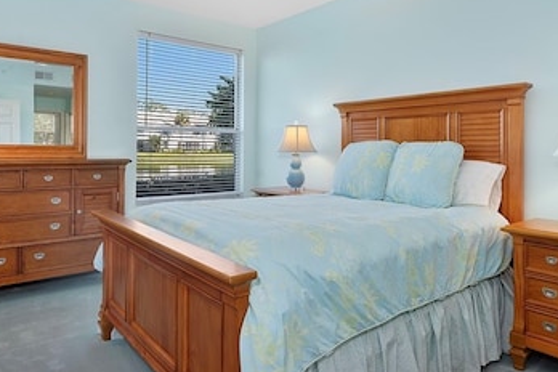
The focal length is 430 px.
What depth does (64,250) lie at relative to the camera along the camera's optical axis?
11.6 feet

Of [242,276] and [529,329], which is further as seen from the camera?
[529,329]

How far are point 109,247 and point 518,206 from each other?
2.63m

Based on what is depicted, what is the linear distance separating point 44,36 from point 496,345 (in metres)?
4.22

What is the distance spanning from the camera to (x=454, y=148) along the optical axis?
2807 millimetres

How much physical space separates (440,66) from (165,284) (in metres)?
2.57

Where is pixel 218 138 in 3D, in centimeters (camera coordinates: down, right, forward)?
(-58, -71, 506)

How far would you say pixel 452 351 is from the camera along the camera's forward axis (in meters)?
2.25

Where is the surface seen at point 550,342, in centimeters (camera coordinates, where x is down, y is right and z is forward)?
(80, 141, 223)

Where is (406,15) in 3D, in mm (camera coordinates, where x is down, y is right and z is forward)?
(-1420, 1056, 3440)

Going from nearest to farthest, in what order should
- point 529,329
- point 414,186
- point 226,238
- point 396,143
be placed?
point 226,238
point 529,329
point 414,186
point 396,143

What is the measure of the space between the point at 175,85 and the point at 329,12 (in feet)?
5.97

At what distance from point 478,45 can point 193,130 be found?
3.04 metres

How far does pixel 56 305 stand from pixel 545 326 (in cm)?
321

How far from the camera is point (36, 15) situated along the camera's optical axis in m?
3.70

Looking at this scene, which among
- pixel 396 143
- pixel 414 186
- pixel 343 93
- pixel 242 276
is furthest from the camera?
pixel 343 93

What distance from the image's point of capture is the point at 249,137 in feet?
17.1

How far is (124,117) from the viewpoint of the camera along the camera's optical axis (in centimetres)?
427

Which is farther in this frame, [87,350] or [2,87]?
[2,87]

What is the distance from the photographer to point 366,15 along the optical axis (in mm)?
3788

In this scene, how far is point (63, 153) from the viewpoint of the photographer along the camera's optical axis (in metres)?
3.89

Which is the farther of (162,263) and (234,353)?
(162,263)

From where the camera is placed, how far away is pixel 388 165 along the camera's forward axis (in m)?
3.06
